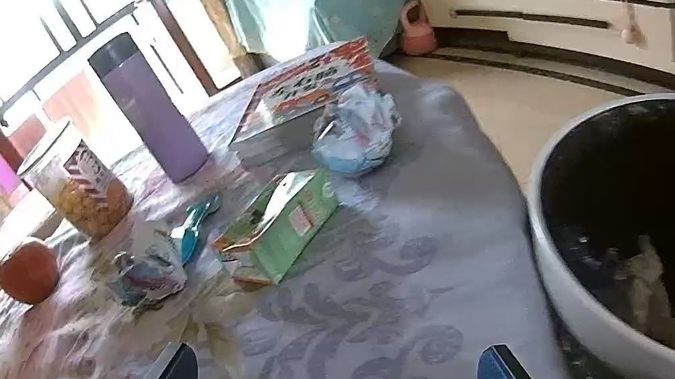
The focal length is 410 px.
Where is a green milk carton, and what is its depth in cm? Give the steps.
Pixel: (290, 210)
Opposite edges: (232, 276), (326, 177)
Apparent span = √((326 - 232)² + (276 - 177)²) = 137 px
Actual span ≈ 8.7 cm
Distance from the camera = focal length × actual span / apparent span = 410 × 8.7 / 137 = 26.0 cm
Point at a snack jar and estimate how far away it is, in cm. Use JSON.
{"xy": [61, 166], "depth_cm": 38.6}
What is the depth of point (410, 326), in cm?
17.9
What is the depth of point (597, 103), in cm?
93.4
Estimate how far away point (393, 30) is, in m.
1.509
